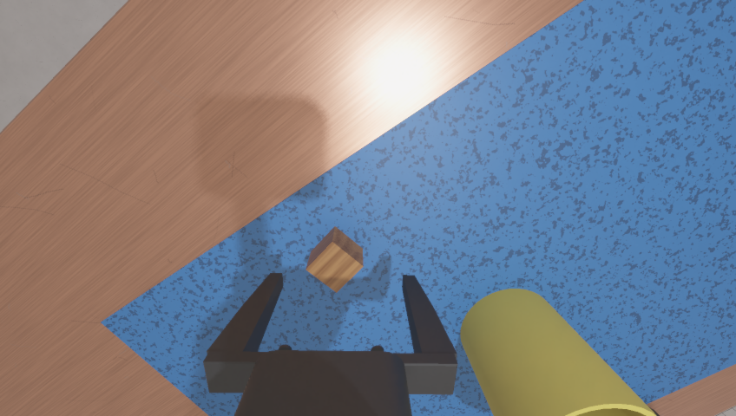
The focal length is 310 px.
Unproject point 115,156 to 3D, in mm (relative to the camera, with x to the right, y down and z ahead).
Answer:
(-168, -34, 208)

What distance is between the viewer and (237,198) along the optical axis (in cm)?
22.0

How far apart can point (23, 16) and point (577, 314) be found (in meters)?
1.41

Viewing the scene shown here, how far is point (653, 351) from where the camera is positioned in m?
0.28

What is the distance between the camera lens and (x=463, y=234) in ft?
0.77

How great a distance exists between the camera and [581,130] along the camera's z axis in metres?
0.21

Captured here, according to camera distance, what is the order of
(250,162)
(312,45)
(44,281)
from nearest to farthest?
(312,45) < (250,162) < (44,281)

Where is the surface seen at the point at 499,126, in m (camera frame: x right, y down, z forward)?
(0.088, -0.054, 0.209)

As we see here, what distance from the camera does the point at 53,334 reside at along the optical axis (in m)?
0.25

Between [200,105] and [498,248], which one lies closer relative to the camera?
[200,105]

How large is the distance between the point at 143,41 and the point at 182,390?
0.895 feet

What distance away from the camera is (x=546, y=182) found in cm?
22.3

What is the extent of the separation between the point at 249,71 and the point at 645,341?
382 mm

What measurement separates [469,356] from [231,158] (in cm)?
22.8

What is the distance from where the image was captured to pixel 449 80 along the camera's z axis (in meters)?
0.20

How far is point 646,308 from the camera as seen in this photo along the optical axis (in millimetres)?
261

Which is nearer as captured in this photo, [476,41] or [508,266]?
[476,41]
